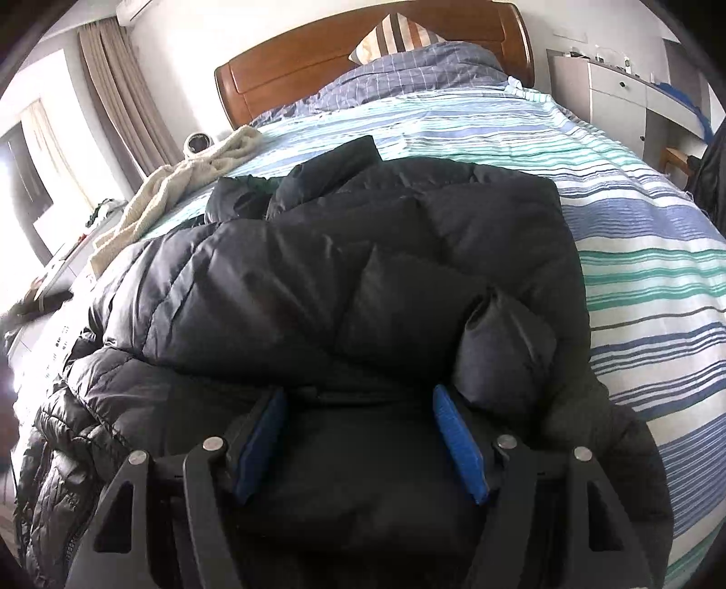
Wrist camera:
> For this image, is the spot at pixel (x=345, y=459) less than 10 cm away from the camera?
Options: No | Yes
Yes
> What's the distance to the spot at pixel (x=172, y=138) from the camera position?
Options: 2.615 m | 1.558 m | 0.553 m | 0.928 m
1.558 m
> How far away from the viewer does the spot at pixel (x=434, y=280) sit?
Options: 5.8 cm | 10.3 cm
10.3 cm
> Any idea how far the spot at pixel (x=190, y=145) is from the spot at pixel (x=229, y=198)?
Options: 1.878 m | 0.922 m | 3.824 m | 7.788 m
1.878 m
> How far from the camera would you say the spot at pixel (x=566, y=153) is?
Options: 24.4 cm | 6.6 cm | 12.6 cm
24.4 cm
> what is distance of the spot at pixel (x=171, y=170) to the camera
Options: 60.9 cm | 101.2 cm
60.9 cm
